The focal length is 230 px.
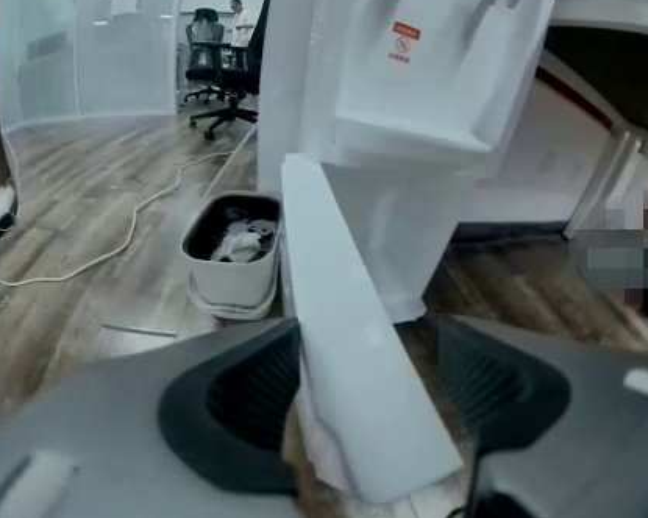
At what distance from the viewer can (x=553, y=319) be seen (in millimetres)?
548

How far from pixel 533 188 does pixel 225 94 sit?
1995mm

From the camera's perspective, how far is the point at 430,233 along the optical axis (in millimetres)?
402

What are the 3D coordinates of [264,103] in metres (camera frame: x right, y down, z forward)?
(-0.140, -0.326, 0.436)

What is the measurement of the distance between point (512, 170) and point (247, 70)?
1.644 meters

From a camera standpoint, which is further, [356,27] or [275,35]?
[275,35]

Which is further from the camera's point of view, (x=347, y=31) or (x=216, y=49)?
(x=216, y=49)

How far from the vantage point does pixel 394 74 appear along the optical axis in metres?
0.206

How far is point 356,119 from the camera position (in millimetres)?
213

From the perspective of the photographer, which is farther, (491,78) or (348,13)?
(491,78)

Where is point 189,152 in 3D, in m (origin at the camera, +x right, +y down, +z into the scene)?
(-0.819, -0.589, 1.236)

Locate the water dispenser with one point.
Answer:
[422, 38]

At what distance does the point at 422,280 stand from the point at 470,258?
1.263ft

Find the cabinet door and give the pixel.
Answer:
(345, 334)

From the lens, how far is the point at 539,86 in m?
0.402

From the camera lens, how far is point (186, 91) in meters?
2.286

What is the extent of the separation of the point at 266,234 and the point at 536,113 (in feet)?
2.951

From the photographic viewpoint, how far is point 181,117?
183.3 cm

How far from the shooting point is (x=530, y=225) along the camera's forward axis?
825 mm
